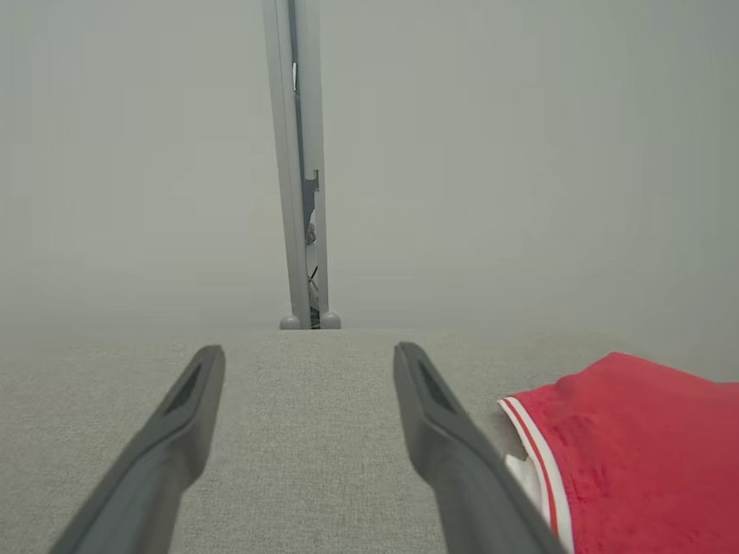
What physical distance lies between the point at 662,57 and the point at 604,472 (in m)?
0.653

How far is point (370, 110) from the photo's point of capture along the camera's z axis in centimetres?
67.5

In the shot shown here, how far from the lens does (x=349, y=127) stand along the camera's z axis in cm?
68.1

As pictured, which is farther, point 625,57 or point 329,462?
point 625,57

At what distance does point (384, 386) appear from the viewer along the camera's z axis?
0.380m

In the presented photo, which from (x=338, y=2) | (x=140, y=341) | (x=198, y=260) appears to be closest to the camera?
(x=140, y=341)

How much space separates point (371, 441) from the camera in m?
0.312

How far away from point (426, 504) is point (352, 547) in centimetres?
5.8

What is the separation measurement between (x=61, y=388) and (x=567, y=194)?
2.476ft

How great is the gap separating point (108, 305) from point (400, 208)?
22.37 inches

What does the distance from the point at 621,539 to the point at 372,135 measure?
0.600 m

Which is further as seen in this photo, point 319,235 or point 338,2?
point 319,235

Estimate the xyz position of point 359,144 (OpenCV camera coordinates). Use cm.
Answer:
(-2.0, -20.8, 69.0)

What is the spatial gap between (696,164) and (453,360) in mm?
574

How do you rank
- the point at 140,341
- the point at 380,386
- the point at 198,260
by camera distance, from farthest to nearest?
the point at 198,260 → the point at 140,341 → the point at 380,386

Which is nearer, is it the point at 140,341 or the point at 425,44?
the point at 140,341

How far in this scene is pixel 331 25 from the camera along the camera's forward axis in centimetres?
63.3

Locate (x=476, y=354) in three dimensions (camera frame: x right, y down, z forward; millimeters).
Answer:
(107, 79, 441)

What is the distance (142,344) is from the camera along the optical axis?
442 millimetres

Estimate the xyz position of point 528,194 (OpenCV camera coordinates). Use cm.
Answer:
(25.0, -12.9, 73.2)

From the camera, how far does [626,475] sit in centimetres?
25.5

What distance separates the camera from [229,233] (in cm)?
71.4

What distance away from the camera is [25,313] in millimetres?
718
